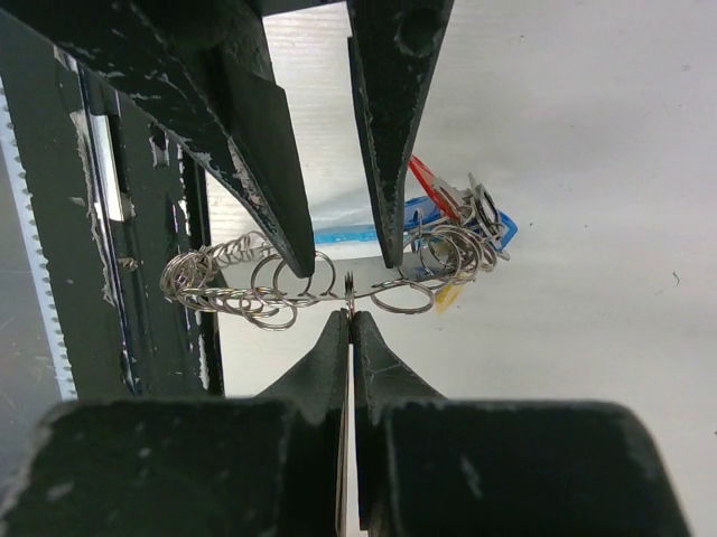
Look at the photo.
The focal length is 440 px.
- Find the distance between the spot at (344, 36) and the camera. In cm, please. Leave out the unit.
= 24.9
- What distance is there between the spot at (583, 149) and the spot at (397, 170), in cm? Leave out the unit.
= 20.2
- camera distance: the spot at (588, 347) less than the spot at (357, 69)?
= no
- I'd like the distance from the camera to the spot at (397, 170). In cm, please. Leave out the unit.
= 10.2
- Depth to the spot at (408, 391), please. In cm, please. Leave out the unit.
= 8.1
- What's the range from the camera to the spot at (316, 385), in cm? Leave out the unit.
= 8.4
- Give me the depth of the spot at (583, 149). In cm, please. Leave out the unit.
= 25.5
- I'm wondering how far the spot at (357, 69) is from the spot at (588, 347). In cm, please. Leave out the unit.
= 28.1
